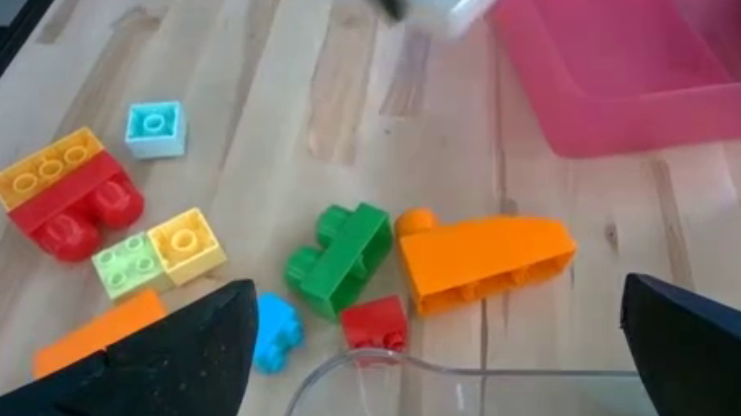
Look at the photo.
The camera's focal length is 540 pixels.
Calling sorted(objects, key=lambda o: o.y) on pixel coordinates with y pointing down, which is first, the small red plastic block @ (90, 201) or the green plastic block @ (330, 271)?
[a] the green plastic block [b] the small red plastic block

[b] the small red plastic block

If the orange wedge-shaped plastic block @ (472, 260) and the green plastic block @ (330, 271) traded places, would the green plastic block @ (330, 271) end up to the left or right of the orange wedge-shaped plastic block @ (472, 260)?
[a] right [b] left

[a] right

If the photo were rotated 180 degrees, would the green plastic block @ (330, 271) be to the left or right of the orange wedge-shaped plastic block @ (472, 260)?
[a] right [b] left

[a] right

